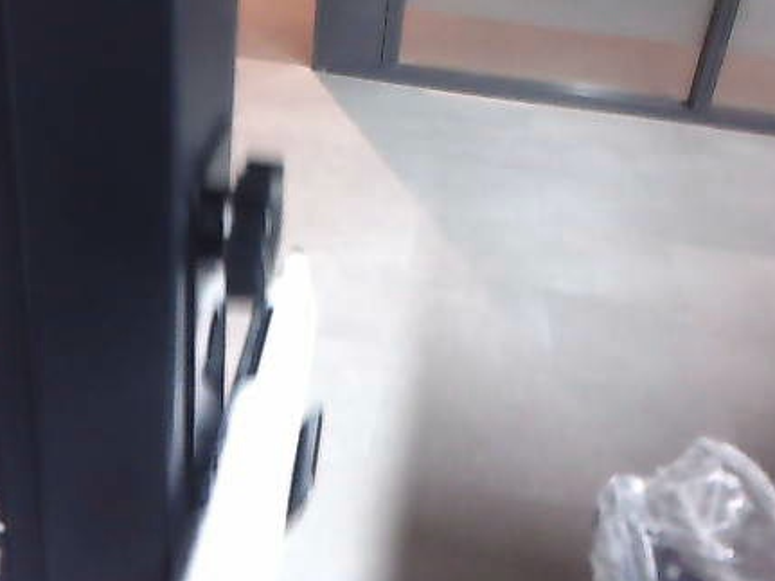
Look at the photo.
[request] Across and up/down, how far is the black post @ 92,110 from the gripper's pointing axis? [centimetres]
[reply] left 3 and up 3
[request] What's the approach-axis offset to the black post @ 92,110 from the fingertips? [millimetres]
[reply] 33
